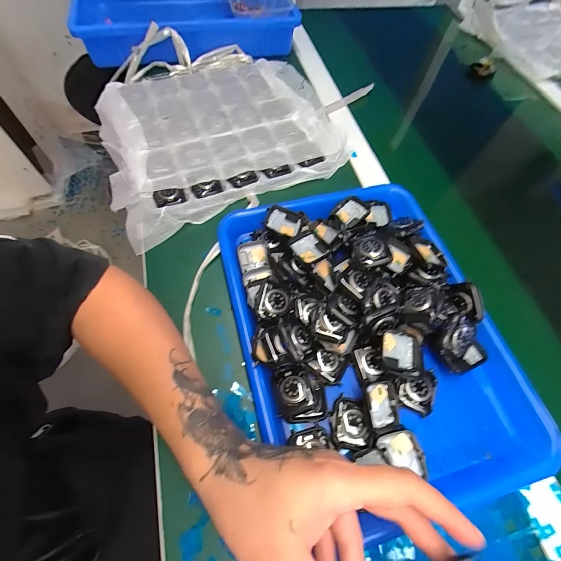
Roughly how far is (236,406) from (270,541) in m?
0.132

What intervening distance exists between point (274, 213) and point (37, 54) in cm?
121.9

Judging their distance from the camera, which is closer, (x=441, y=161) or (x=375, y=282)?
(x=375, y=282)

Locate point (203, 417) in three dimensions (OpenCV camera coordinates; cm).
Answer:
(-5.4, 9.6, 21.0)

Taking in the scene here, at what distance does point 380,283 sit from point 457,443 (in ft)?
0.539

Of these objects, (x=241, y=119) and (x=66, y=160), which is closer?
(x=241, y=119)

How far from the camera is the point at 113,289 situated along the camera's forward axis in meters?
0.282

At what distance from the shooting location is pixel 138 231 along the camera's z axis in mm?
367

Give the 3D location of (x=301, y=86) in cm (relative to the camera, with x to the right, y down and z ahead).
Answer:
(3.4, -30.8, 47.9)

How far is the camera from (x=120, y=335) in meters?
0.264

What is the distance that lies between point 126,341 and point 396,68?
1.003 meters

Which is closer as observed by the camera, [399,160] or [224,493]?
[224,493]

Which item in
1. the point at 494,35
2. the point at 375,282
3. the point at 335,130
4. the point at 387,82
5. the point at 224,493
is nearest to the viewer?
the point at 224,493

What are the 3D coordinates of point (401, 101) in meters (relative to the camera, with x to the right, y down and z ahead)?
(0.380, -0.564, 0.948)

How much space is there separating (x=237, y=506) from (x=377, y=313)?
19.3 cm

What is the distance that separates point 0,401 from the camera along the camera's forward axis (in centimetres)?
25.8

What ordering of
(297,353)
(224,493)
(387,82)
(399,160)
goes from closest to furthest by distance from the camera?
(224,493)
(297,353)
(387,82)
(399,160)

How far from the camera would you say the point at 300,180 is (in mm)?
417

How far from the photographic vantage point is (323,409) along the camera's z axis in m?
0.282

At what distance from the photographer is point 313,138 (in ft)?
1.456

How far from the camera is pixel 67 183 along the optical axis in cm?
131.5

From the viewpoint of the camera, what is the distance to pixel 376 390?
28.7 cm

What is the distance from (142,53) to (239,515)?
660 mm
